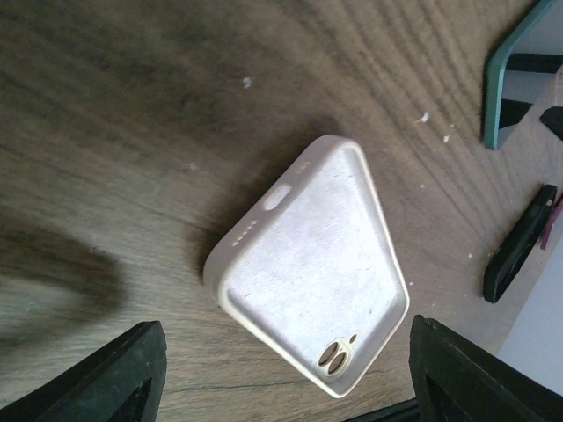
Along the line the hand is pointing, how far ahead of the fingertips does the white plastic phone case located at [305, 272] lie (m)? No need to be exact.
0.05
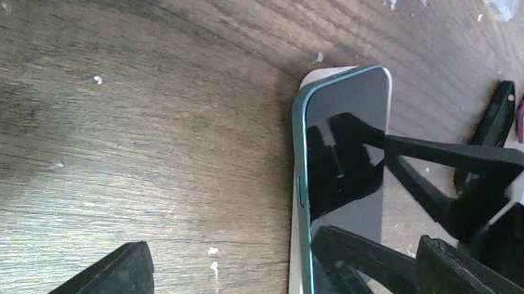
Along the line the hand is pointing, how far ahead of the fingertips does the phone lie (m)? No need to be exact.
0.09
